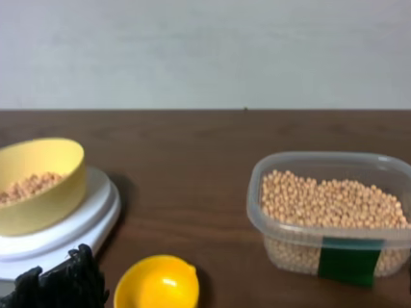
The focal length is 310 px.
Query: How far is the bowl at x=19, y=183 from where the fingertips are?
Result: About 0.35 metres.
